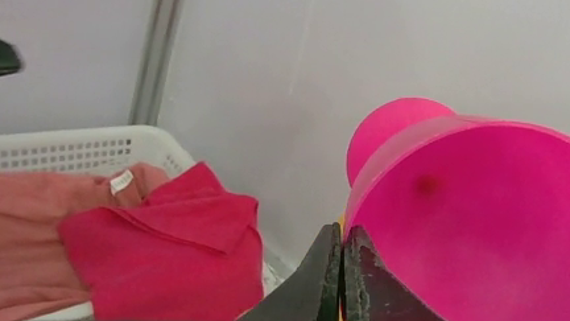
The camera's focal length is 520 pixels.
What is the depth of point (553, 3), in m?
0.48
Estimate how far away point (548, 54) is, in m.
0.49
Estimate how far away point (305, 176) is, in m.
0.70
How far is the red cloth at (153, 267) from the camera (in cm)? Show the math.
Physical span ≈ 18.2 cm
Opposite edges: (91, 293), (255, 226)
Apparent span = √((255 − 91)² + (293 − 226)²) = 177 px
Depth = focal length × physical span ÷ apparent span = 520 × 18.2 ÷ 177 = 53.5 cm
